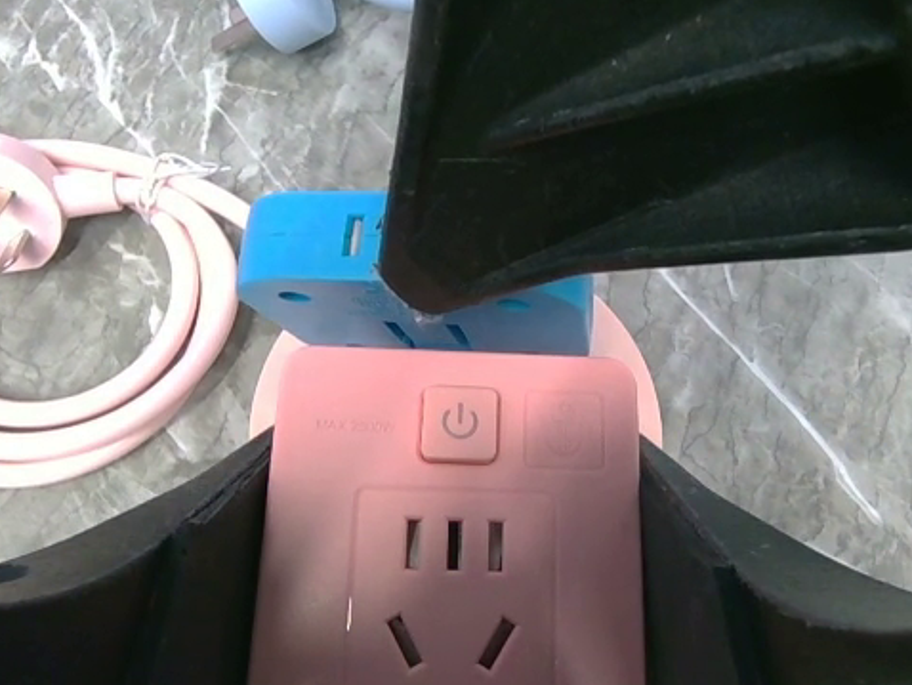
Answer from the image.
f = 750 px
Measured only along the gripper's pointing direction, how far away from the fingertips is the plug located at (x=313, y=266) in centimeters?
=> 0.9 cm
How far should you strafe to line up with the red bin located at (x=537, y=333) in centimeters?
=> not found
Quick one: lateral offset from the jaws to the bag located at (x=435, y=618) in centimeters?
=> not in frame
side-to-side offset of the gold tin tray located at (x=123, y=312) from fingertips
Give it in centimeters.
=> not in view
